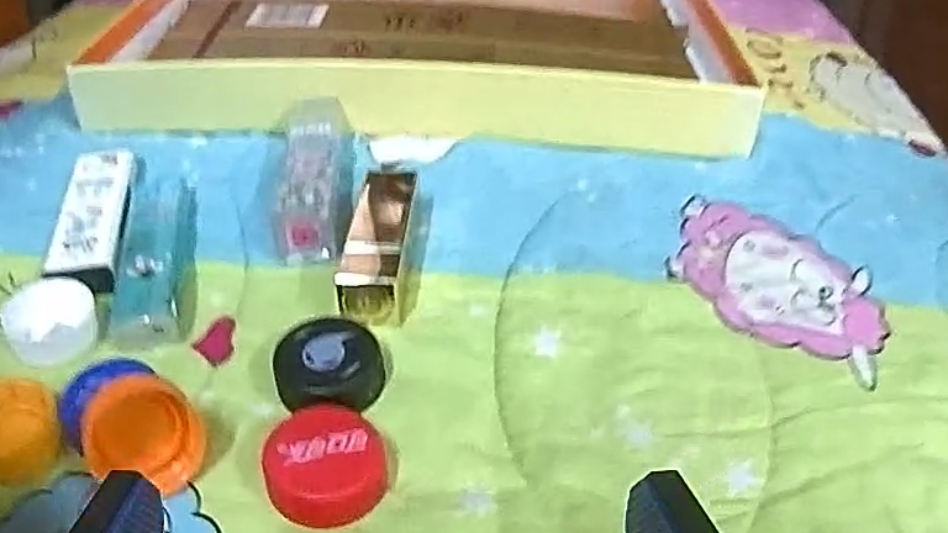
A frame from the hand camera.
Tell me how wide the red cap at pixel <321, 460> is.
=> about 2.9 centimetres
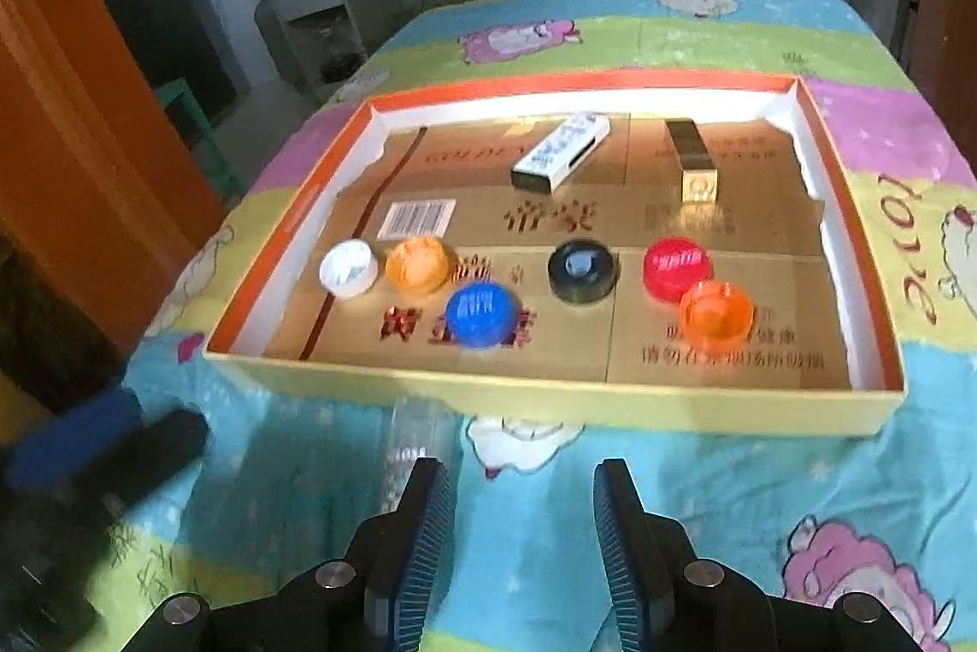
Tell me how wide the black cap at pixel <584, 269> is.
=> about 3.1 centimetres
